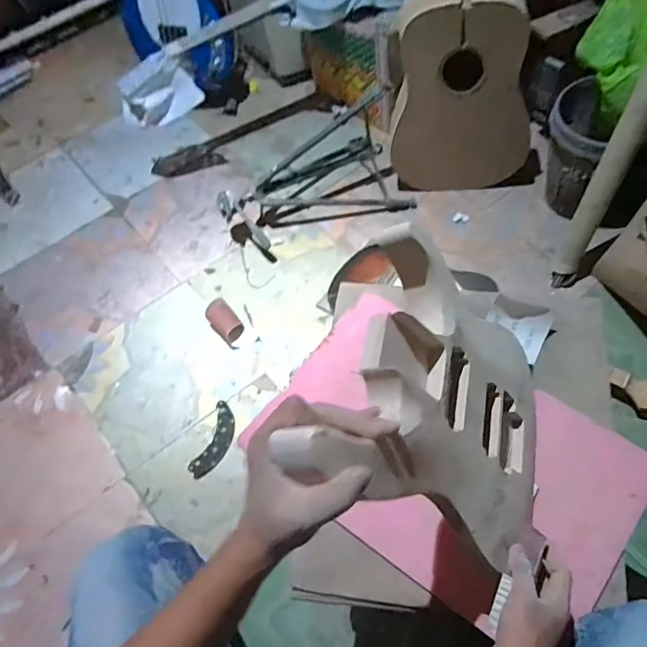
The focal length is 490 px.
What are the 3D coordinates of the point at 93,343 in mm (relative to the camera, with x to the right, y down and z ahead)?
(-597, 69, 1405)

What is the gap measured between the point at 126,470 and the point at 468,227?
1.101 meters

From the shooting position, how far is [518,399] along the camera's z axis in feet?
1.878

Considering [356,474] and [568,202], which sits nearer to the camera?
[356,474]

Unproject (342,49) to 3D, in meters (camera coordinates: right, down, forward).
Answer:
(0.074, -0.773, 1.525)

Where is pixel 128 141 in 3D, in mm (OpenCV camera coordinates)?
(-628, -587, 1841)

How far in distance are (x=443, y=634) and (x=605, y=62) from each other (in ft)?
4.023

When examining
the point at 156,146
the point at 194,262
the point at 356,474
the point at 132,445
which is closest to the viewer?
the point at 356,474

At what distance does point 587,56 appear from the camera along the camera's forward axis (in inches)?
41.86

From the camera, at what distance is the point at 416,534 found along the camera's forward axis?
0.622m

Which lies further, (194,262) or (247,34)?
(247,34)

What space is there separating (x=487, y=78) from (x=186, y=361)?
3.333 feet

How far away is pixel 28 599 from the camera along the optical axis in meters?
1.076

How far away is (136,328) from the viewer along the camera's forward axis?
141.4 centimetres

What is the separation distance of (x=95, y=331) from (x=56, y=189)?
1.765 ft

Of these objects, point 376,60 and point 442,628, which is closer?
point 442,628

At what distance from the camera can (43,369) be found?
1374mm

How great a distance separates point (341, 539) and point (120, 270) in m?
1.122

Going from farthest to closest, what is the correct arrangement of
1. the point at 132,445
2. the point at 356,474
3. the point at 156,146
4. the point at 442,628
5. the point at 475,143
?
the point at 156,146
the point at 475,143
the point at 132,445
the point at 442,628
the point at 356,474

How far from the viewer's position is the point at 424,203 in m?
1.477

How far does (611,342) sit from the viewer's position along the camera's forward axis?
112.7 cm

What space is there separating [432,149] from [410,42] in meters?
0.283

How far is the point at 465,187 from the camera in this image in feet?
4.854
